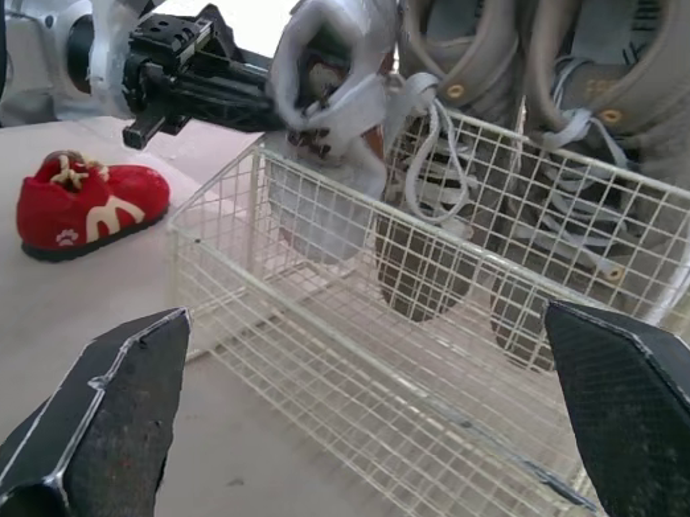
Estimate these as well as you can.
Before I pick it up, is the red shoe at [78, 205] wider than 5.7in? No.
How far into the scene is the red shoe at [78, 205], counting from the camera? Roughly 0.420m.
